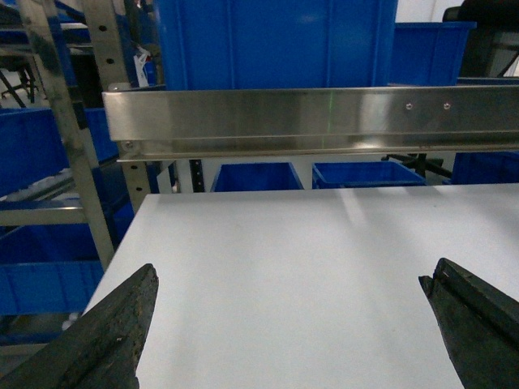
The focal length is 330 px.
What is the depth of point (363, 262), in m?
0.419
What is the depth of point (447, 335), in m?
0.099
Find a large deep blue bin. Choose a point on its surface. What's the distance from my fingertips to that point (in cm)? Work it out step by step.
Where the fingertips would meet: at (295, 277), depth ≈ 10.0 cm
Large deep blue bin: at (219, 44), depth ≈ 44.5 cm
Ahead = object depth - fingertip depth = 44.5 - 10.0 = 34.5 cm
Right of the fingertips ≈ -7.4 cm
Down from the fingertips ≈ -24.0 cm
Total distance = √(ahead² + right² + down²) = √(34.5² + (-7.4)² + (-24.0)²) = 42.7 cm
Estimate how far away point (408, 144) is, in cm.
51.2
